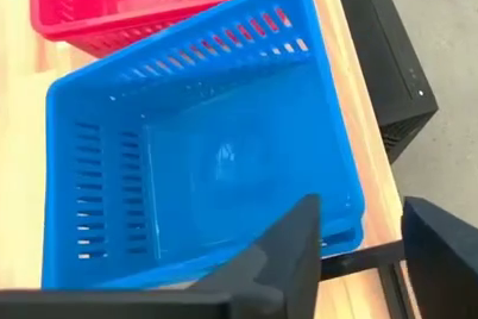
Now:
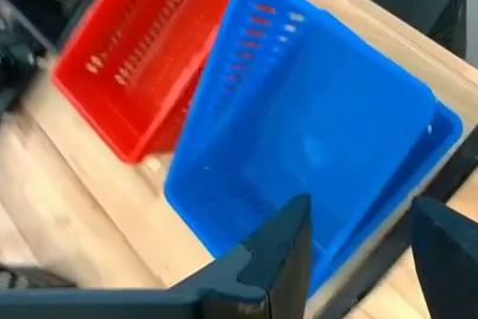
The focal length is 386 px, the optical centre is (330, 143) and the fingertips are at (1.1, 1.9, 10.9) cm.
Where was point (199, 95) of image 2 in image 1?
[164, 35]
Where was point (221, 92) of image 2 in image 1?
[186, 49]
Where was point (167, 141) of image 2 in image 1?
[95, 43]
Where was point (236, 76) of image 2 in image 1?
[210, 47]
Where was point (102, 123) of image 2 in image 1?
out of view
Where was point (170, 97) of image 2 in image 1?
[135, 8]
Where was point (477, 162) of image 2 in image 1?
[345, 272]
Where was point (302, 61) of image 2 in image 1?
[278, 83]
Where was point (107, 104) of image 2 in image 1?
out of view
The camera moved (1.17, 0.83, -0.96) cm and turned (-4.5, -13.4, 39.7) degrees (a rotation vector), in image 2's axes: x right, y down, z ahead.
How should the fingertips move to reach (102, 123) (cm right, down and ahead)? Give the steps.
Same point in image 1: out of view, so can't triangulate
Estimated depth ~ 27.4 cm
Right of the camera = (x - centre x) * depth / focal length = (102 - 330) * 27.4 / 386 = -16.2 cm
Down from the camera = (y - centre y) * depth / focal length = (123 - 143) * 27.4 / 386 = -1.4 cm
From the fingertips = (right, down, depth) - fingertips = (-16.2, -1.4, 27.4) - (1.1, 1.9, 10.9) = (-17.3, -3.3, 16.5) cm
If I closed now, would that point be between the fingertips? no
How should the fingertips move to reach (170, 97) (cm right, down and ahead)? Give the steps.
Same point in image 1: (135, 8)
Lens distortion: small, but the parallax is too slight for a reliable depth
Estimated depth ~ 25.1 cm
Right of the camera = (x - centre x) * depth / focal length = (170 - 330) * 25.1 / 386 = -10.4 cm
Down from the camera = (y - centre y) * depth / focal length = (97 - 143) * 25.1 / 386 = -3.0 cm
From the fingertips = (right, down, depth) - fingertips = (-10.4, -3.0, 25.1) - (1.1, 1.9, 10.9) = (-11.5, -4.9, 14.2) cm
If I closed now, would that point be between the fingertips? no
